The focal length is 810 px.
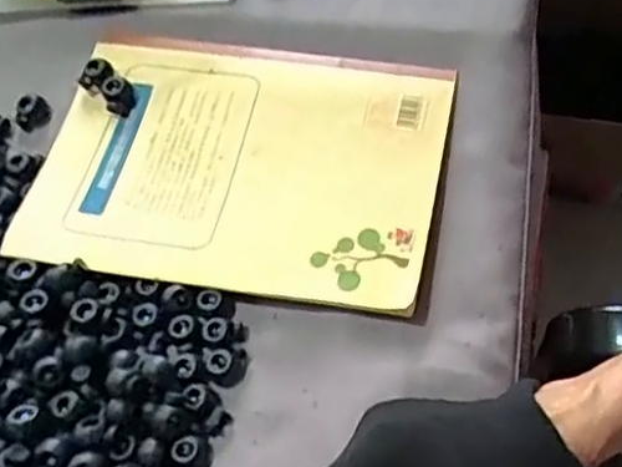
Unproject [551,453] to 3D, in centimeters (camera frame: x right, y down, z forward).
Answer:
(9.4, 8.6, 31.0)

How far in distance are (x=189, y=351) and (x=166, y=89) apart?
0.153 meters

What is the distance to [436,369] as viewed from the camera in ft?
1.257

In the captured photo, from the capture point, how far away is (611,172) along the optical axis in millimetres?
856

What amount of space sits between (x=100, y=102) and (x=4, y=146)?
58 millimetres

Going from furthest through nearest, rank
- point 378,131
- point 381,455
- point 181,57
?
1. point 181,57
2. point 378,131
3. point 381,455

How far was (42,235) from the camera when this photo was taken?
0.449 m

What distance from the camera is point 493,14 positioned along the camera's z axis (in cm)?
45.5

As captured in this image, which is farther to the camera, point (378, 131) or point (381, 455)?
point (378, 131)

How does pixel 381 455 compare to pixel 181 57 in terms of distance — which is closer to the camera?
pixel 381 455

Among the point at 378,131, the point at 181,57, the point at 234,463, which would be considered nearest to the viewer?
the point at 234,463

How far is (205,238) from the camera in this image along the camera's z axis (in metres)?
0.432

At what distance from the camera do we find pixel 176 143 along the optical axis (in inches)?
18.16

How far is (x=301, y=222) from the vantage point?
426mm

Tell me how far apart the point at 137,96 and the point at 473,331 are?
22.8 cm

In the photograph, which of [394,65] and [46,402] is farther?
[394,65]

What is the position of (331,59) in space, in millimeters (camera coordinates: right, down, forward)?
(13, -99, 464)

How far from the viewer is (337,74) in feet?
1.507

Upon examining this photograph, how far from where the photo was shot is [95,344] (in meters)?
0.412

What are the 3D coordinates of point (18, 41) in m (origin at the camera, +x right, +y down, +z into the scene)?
(-0.167, -0.114, 0.521)

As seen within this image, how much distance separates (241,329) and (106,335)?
6.2 centimetres

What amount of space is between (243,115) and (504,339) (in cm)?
18.6

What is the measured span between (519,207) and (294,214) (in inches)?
4.60
